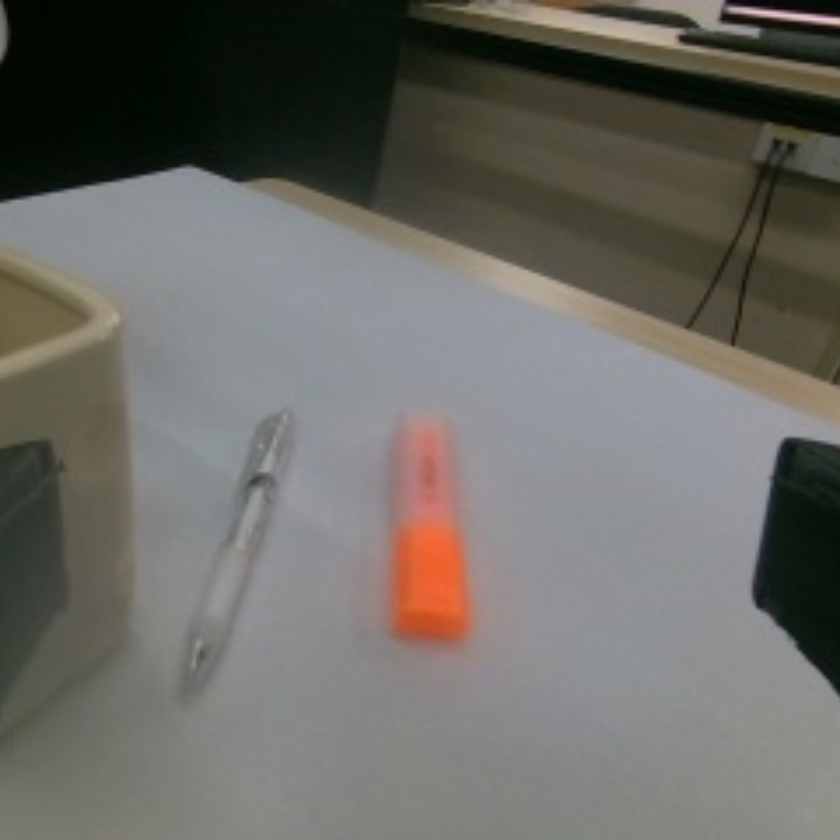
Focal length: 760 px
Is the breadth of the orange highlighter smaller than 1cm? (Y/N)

N

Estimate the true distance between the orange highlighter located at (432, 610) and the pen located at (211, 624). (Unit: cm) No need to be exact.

~7cm

